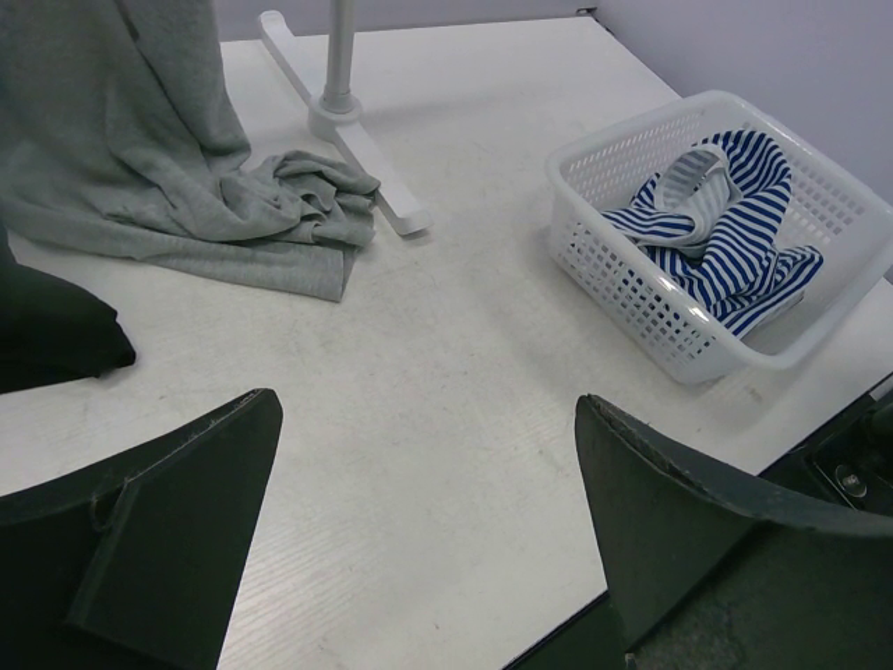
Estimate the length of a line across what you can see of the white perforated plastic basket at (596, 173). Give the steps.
Physical span ~ 27.1 cm
Opposite edges: (615, 125), (825, 335)
Apparent span = sqrt((825 - 615)**2 + (335 - 125)**2) = 297 px
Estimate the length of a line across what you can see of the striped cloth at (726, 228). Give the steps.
Physical span ~ 17.6 cm
Opposite edges: (677, 160), (784, 308)
Apparent span = sqrt((784 - 677)**2 + (308 - 160)**2) = 183 px
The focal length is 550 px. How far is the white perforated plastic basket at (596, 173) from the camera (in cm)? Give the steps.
Depth = focal length * physical span / apparent span = 550 * 27.1 / 297 = 50.2 cm
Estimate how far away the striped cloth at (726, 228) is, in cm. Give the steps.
Depth = focal length * physical span / apparent span = 550 * 17.6 / 183 = 52.9 cm
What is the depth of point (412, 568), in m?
0.37
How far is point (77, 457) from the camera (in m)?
0.36
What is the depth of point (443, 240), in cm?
54.4
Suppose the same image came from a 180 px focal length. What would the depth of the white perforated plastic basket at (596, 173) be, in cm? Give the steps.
Depth = focal length * physical span / apparent span = 180 * 27.1 / 297 = 16.4 cm
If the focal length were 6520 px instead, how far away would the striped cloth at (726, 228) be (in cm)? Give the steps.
Depth = focal length * physical span / apparent span = 6520 * 17.6 / 183 = 627.1 cm
